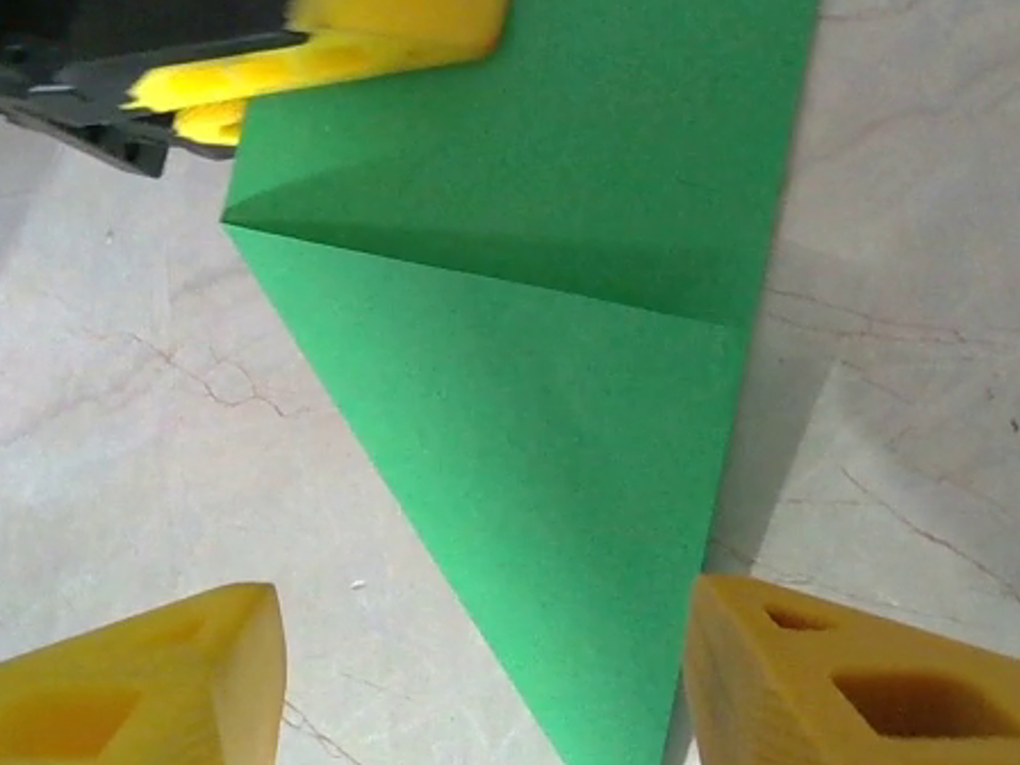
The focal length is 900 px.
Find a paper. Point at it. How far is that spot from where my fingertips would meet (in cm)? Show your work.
Where the fingertips would meet: pixel (482, 629), depth ≈ 9.3 cm
Paper: pixel (506, 249), depth ≈ 15.7 cm
Ahead = object depth - fingertip depth = 15.7 - 9.3 = 6.4 cm
Right of the fingertips ≈ 0.5 cm
Down from the fingertips ≈ -4.3 cm
Total distance = √(ahead² + right² + down²) = √(6.4² + 0.5² + (-4.3)²) = 7.7 cm
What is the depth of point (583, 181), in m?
0.156
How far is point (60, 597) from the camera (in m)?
0.271
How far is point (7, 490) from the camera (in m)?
0.298
